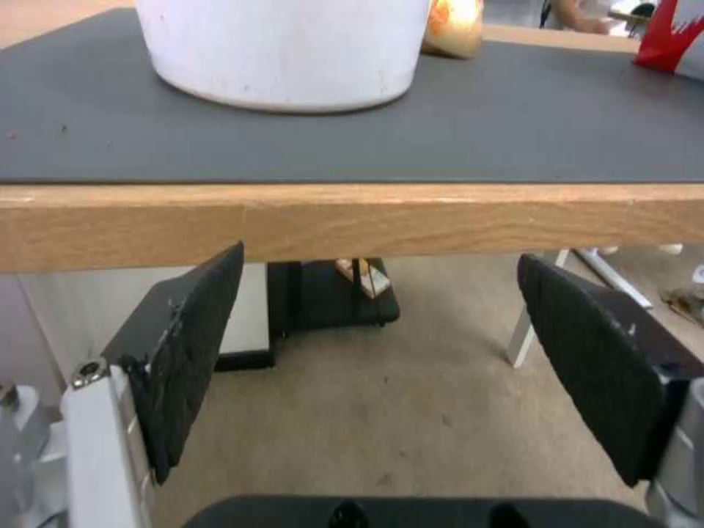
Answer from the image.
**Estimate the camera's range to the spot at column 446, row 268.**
~1.614 metres

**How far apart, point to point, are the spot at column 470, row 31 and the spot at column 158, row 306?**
~0.392 metres

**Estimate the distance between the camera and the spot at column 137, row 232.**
~0.156 metres

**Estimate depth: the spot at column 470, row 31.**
~0.379 metres

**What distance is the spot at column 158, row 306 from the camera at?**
~0.090 metres

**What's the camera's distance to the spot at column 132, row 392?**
~0.075 metres

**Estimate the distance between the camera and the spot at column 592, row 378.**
~0.093 metres

